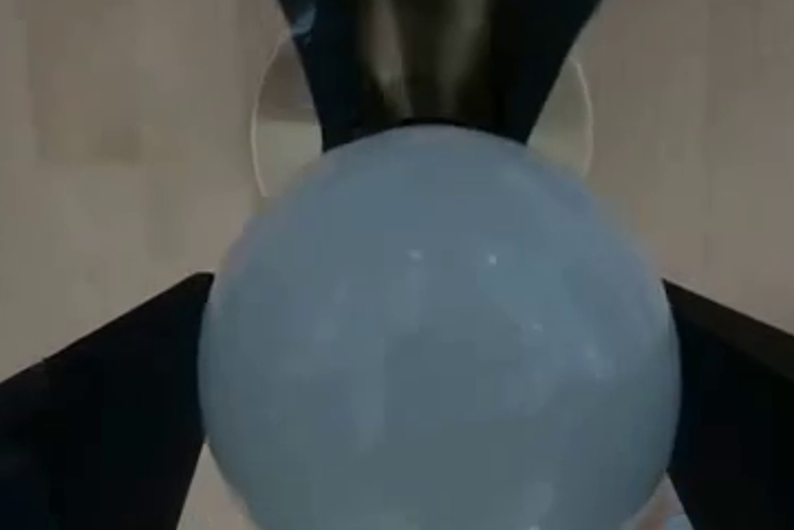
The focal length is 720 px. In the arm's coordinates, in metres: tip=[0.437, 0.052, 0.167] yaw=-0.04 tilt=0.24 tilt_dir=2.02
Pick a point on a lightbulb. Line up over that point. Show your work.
Lightbulb: pixel (444, 387)
Where the gripper would land: (421, 296)
Error right in the picture ≈ 0.003 m
Error up in the picture ≈ 0.001 m
Picture right, in the arm's axes = (cos(yaw), sin(yaw)) = (cos(-0.04), sin(-0.04)) = (0.999, -0.040)
Picture up, in the arm's axes = (-sin(yaw), cos(yaw)) = (0.040, 0.999)
Move = error right · picture right + error up · picture up = 0.003 · (0.999, -0.040) + 0.001 · (0.040, 0.999) = (0.003, 0.001) m
New position = tip + move = (0.437, 0.052) + (0.003, 0.001) = (0.440, 0.053) m
Length of the move = √(0.003² + 0.001²) = 0.003 m
Lined up to begin with (within 0.02 m)? 0.003 < 0.02, so yes
